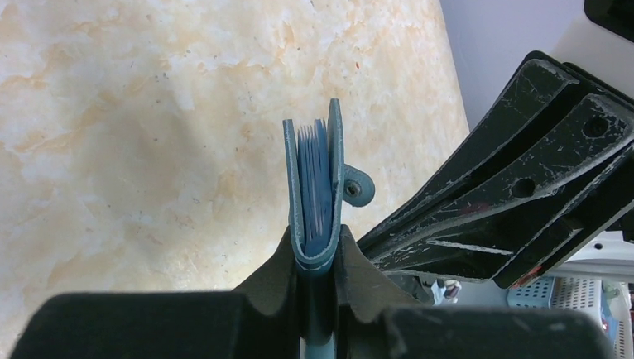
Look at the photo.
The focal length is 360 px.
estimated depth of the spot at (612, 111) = 13 cm
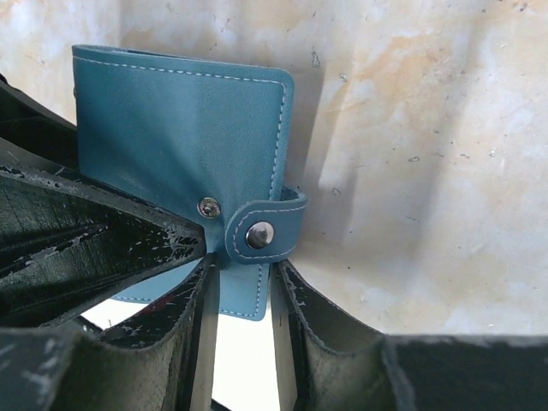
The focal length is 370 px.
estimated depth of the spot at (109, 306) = 23 cm
